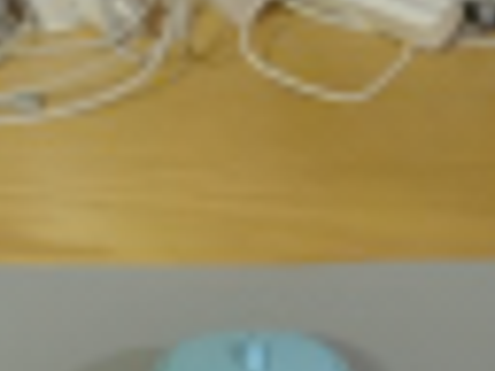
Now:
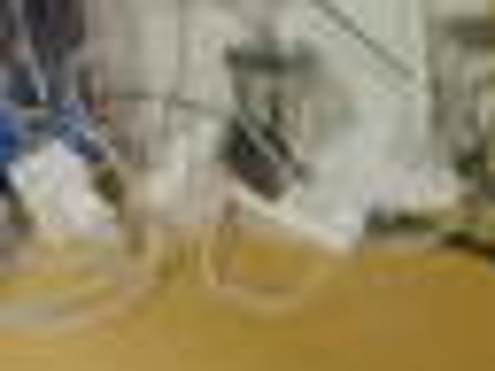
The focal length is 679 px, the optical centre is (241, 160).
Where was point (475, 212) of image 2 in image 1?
out of view
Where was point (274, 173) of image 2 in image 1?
out of view
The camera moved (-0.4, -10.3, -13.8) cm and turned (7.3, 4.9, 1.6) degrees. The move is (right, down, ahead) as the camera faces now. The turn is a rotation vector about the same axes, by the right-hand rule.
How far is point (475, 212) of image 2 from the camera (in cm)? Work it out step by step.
Same point in image 1: out of view, so can't triangulate
Estimated depth ≈ 59.7 cm
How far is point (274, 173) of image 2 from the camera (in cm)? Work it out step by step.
Same point in image 1: out of view, so can't triangulate
Estimated depth ≈ 55.6 cm
